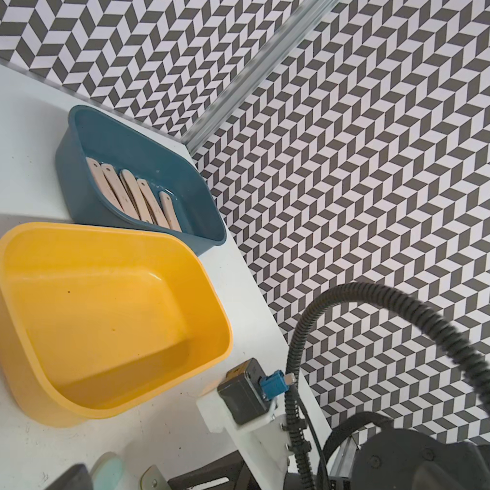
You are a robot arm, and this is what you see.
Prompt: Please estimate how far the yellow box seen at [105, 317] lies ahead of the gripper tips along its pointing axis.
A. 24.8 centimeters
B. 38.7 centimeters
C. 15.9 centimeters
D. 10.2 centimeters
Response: A

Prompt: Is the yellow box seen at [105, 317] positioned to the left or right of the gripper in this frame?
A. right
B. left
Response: B

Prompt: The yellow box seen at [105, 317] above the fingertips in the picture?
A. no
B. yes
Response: B

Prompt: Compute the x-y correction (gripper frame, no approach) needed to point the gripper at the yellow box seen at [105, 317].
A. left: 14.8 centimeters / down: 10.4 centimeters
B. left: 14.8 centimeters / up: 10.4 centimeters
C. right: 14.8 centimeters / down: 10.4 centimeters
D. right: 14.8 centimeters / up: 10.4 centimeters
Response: A

